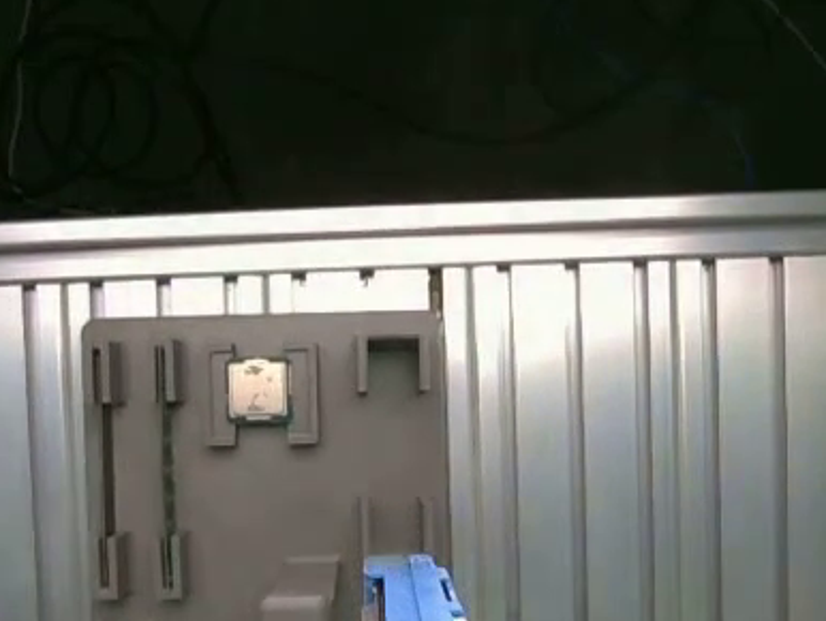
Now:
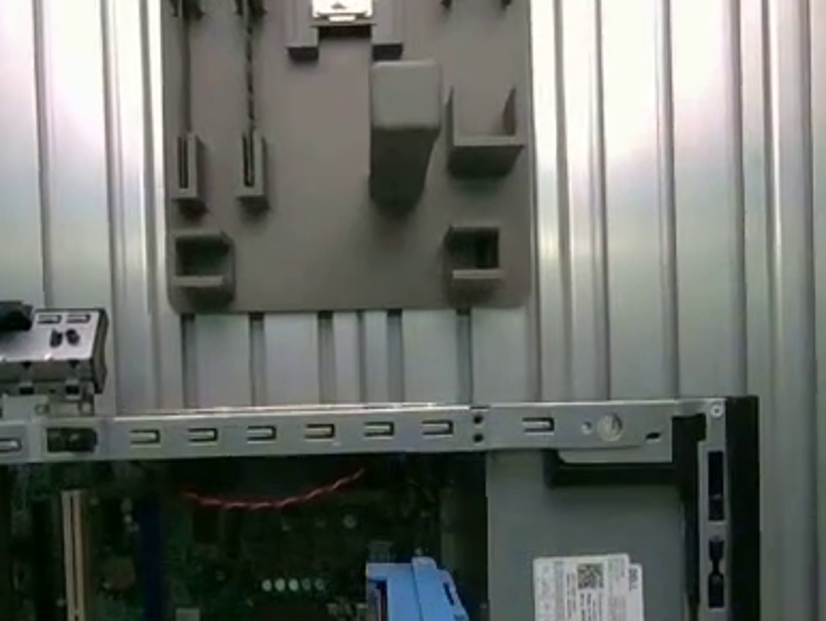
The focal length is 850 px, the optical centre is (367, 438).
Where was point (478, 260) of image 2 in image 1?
out of view
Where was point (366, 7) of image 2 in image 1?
[282, 408]
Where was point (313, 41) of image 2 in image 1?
[231, 438]
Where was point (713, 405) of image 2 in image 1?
out of view
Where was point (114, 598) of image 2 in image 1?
out of view
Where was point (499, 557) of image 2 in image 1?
out of view
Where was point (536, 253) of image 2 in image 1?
out of view
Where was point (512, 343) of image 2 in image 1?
out of view
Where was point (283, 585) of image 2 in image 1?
out of view
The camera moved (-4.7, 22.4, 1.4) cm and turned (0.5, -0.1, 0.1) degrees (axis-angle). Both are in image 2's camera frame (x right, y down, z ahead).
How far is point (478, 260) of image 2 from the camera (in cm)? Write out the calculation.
Match in image 1: out of view, so can't triangulate
Estimated depth ≈ 46.7 cm
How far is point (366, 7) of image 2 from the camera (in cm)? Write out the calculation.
Match in image 1: (282, 408)
Lens distortion: small
Without the rotation = (282, 408) rotated by (-0.5, 0.1, -0.1) degrees = (283, 416)
Disparity in y = 416 - 7 = 409 px
Pixels from centre = 416 - 438 = -22 px
Depth = (focal length · move down - pixels from centre · move ahead) / disparity = (850 · 22.4 - (-22) · 1.4) / 409 = (19040 - (-30.8)) / 409 = 19070.8 / 409 = 46.6 cm
